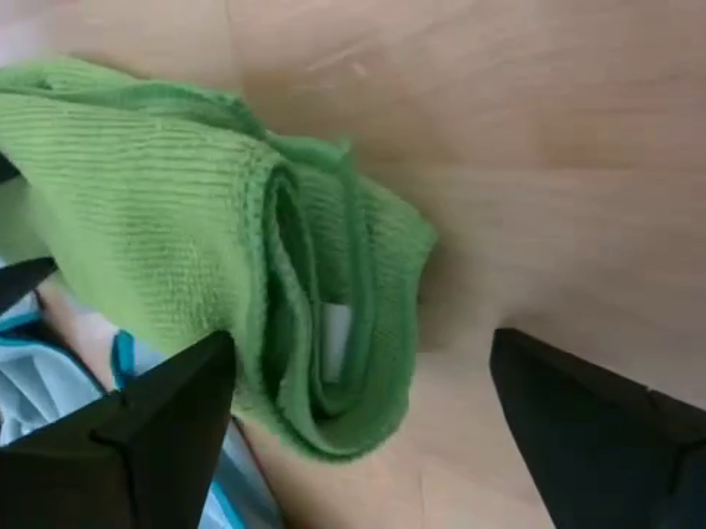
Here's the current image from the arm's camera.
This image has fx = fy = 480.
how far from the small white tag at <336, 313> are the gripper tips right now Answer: Roughly 1.0 centimetres.
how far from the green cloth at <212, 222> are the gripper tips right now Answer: Roughly 4.4 centimetres.
